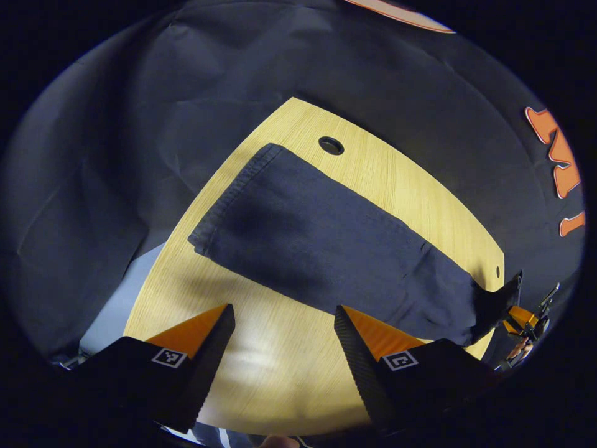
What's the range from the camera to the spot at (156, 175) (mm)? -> 513
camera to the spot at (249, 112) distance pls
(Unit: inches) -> 18.0
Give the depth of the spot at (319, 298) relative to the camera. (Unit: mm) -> 229
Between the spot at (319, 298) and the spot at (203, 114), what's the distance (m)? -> 0.557
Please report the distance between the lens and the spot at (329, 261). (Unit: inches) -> 10.0
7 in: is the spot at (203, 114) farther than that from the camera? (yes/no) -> Yes.
